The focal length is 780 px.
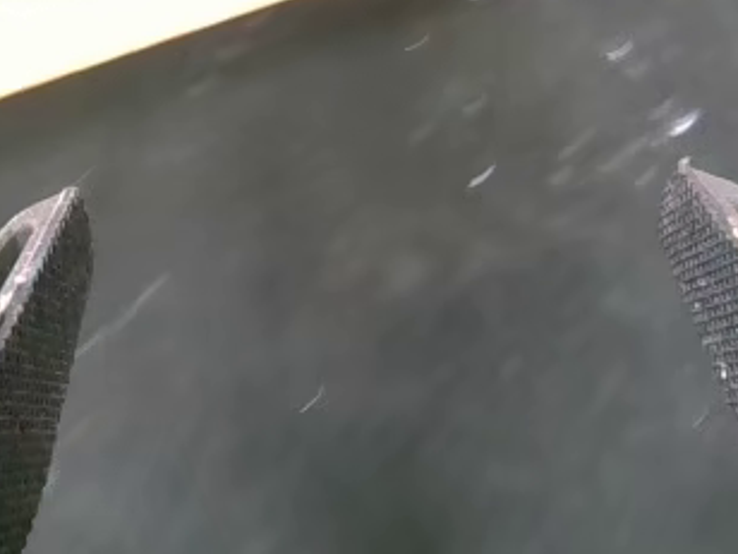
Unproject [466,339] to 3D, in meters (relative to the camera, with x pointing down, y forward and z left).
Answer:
(0.021, 0.265, -0.032)

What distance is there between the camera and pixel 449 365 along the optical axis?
26.2cm

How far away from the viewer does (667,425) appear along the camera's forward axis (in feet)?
0.861

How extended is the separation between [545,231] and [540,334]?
0.121ft

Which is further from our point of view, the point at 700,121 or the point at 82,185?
the point at 700,121

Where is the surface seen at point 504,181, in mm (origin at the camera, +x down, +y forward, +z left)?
(-35, 281, -48)

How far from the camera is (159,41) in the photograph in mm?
287

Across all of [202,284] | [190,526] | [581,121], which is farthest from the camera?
[581,121]

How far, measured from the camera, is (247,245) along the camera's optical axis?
26.9cm

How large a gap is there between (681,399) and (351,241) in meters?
0.121

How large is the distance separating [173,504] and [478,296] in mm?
121

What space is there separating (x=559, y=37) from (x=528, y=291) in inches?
4.02

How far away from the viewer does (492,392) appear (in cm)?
26.1

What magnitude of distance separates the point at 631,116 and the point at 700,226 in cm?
19.1

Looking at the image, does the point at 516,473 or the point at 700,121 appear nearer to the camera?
the point at 516,473

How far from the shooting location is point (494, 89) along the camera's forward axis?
11.41 inches

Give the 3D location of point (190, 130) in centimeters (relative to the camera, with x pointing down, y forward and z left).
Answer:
(-5.4, 27.9, 6.6)

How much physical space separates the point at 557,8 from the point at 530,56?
24 mm

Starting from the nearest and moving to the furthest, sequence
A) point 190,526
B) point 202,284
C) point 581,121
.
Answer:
1. point 190,526
2. point 202,284
3. point 581,121

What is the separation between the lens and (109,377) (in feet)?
0.832

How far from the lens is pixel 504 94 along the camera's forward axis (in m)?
0.289

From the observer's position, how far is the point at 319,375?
25.9cm
